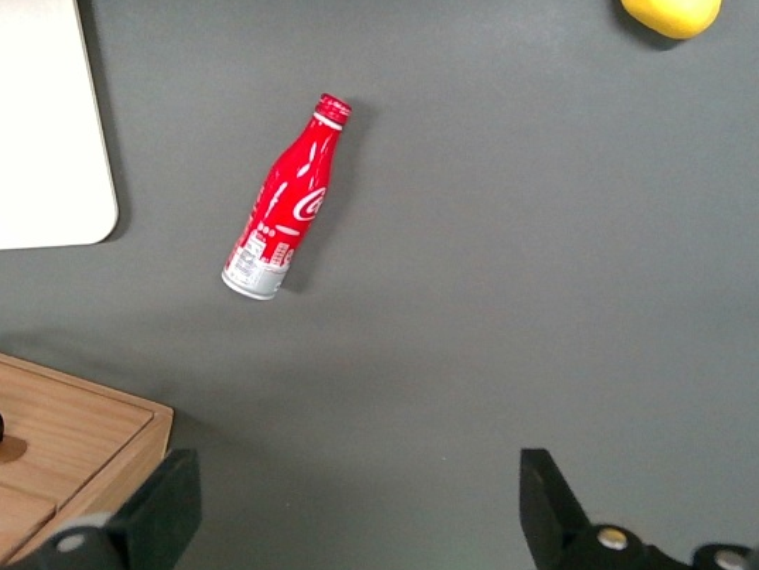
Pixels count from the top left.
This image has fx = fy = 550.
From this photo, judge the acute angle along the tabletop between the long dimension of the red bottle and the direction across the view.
Approximately 61°

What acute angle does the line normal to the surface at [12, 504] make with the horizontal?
Approximately 7°

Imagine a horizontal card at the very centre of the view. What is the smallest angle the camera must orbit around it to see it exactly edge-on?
Approximately 74°

